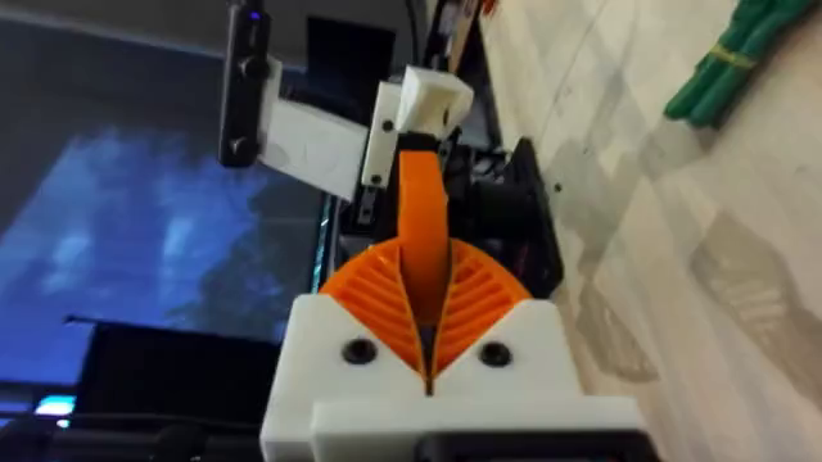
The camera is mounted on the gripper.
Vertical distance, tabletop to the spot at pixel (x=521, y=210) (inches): 1.0
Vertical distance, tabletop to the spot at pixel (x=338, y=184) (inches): 8.3
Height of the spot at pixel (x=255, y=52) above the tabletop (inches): 11.3
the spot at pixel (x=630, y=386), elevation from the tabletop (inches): 0.0
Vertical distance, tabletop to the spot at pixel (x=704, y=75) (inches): 0.9
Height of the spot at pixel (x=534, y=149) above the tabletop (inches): 0.0
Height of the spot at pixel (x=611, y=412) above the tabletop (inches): 6.1
